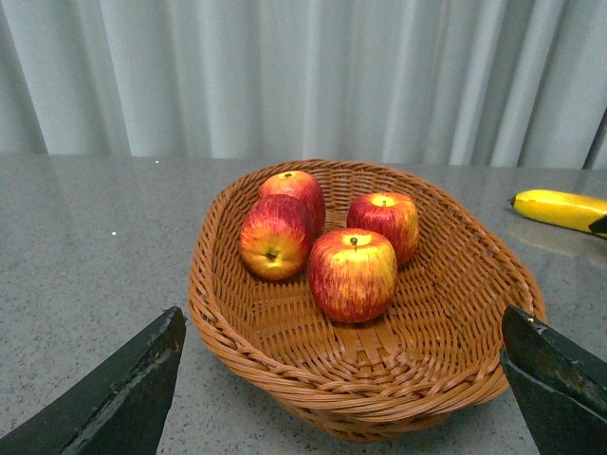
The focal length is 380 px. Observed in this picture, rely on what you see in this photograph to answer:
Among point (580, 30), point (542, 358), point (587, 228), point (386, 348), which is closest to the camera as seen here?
point (542, 358)

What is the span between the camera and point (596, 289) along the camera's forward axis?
363mm

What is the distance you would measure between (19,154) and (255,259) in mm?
609

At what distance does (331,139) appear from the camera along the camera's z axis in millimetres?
669

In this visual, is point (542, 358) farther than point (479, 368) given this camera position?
No

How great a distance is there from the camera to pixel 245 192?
402 mm

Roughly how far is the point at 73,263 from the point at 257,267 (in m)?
0.201

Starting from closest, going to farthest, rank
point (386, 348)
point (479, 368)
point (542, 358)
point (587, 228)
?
1. point (542, 358)
2. point (479, 368)
3. point (386, 348)
4. point (587, 228)

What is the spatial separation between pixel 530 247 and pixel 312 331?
29.5cm

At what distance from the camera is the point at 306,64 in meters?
0.591

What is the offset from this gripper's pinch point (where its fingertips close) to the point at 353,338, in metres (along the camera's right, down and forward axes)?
(0.028, 0.056, 0.177)

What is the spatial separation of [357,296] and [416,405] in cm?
10.3

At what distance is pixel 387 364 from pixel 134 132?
0.583 metres

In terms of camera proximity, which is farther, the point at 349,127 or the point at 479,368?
the point at 349,127

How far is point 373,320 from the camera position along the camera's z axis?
295mm

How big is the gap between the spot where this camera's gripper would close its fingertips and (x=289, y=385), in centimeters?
9.3

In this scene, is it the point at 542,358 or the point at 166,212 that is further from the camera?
the point at 166,212

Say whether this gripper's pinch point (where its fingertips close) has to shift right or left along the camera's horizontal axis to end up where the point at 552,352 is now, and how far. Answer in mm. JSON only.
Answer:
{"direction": "right", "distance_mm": 44}

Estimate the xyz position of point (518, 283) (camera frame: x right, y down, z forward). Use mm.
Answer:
(145, 34, 254)

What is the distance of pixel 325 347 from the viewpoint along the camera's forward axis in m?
0.271

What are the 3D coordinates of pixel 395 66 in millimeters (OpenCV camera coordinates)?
(146, -265, 599)

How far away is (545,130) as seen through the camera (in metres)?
0.658

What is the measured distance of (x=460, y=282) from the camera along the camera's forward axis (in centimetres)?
31.3

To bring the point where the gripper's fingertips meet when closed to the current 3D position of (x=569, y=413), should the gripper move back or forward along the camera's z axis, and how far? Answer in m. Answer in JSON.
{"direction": "back", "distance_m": 0.026}

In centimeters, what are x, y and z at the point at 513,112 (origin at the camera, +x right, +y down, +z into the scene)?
(35.3, -20.3, 63.0)

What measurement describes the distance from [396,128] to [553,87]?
0.876 ft

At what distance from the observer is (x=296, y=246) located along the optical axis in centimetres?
31.7
